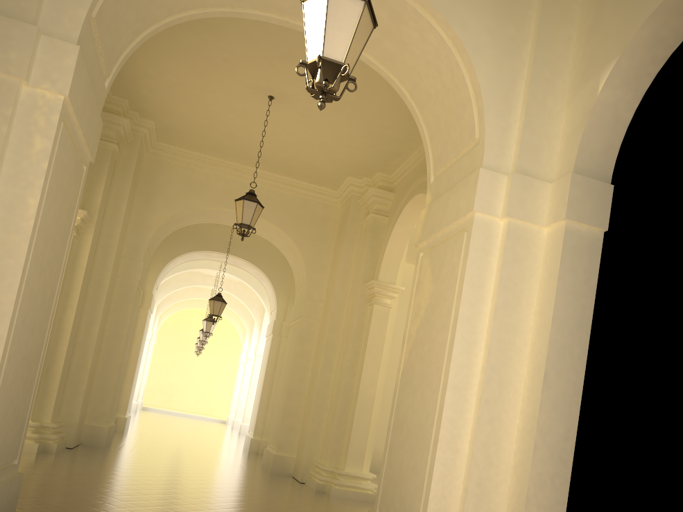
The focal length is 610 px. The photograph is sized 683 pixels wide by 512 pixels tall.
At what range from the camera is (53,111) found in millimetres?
5004

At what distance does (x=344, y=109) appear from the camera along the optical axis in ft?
35.3

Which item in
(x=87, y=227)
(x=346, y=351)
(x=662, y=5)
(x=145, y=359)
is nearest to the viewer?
(x=662, y=5)

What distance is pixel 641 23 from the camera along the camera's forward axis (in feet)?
17.4

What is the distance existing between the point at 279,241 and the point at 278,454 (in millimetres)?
5113

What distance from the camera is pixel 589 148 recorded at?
5.72m

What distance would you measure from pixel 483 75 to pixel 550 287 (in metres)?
2.14

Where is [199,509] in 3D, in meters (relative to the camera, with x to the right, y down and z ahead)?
(-1.83, 3.24, 7.42)

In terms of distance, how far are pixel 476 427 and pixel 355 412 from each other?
6520 mm

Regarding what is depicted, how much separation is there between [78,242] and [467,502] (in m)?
8.86

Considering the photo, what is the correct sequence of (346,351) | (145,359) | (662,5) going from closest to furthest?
(662,5), (346,351), (145,359)

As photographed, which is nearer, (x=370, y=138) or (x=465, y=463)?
(x=465, y=463)

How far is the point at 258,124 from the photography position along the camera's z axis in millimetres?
11938

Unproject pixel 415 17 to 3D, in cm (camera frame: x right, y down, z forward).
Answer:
(72, -230, 638)

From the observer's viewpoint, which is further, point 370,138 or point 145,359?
point 145,359

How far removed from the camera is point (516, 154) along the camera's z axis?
19.5 feet

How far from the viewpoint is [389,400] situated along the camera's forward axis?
18.5m

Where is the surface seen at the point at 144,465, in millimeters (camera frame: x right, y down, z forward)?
(-3591, 3784, 10633)

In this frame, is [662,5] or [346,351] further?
[346,351]

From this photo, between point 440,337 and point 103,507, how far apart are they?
428 centimetres

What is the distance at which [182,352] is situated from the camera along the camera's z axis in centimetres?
3852

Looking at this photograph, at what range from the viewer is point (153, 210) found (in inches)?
531

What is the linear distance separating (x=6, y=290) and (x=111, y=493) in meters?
4.00
